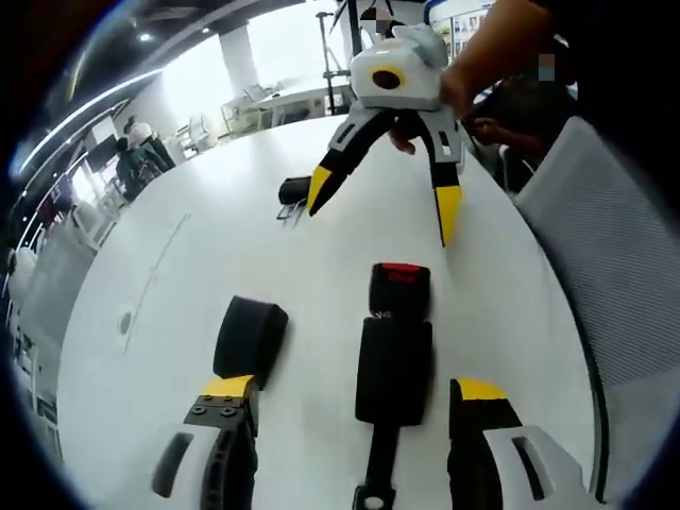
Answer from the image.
**Looking at this photo, would you say the spot at pixel [300, 218] is nearer to the camera than the spot at pixel [174, 357]? Reply YES or NO.**
NO

**Looking at this photo, would you say the spot at pixel [181, 148] is nearer to the camera than the spot at pixel [222, 154]? Reply YES or NO.**
NO

**Measure the spot at pixel [222, 345] to the spot at pixel [508, 385], straight line. In cm, please.**
Roughly 23.7 cm in a straight line.

